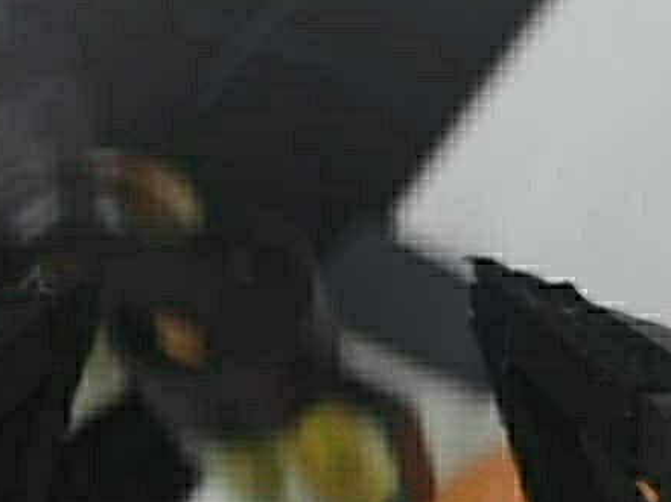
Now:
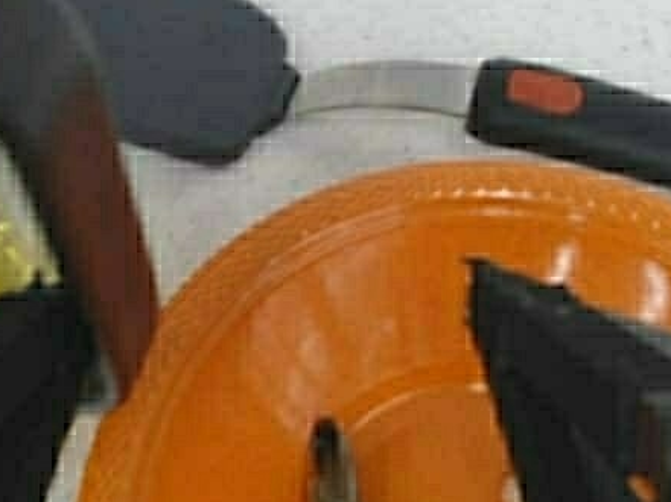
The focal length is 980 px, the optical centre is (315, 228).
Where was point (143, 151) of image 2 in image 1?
[430, 391]
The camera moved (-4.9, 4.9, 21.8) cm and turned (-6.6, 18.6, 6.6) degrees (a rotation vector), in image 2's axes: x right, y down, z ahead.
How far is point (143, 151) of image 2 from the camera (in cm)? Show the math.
Match in image 1: (430, 391)
Lens distortion: small
With the camera's turn undone = (430, 391) rotated by (6.6, -18.6, -6.6) degrees = (121, 281)
Parallax in y = 281 - 151 = 130 px
Pixels from centre = 281 - 228 = 53 px
Depth = (focal length * move down - pixels from centre * move ahead) / parallax = (980 * 4.9 - 53 * 21.8) / 130 = (4802 - 1155.4) / 130 = 3646.6 / 130 = 28.1 cm
